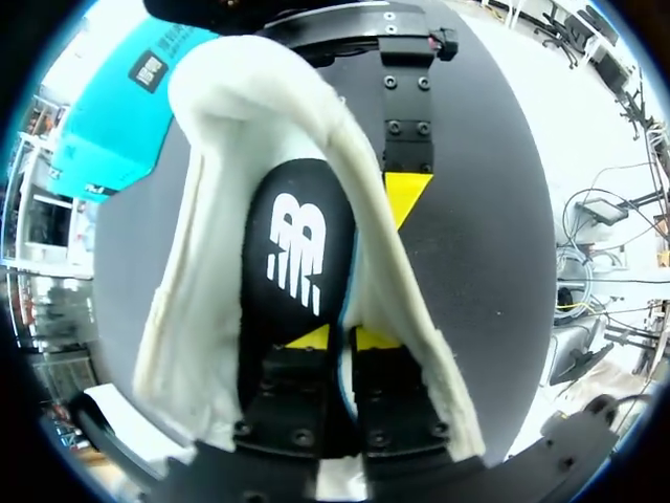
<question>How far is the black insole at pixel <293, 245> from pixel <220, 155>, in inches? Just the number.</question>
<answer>2.1</answer>
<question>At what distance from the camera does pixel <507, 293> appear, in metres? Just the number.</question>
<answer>0.117</answer>
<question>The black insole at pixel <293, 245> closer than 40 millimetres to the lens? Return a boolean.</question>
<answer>False</answer>
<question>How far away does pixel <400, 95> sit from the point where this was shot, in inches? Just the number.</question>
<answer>2.9</answer>
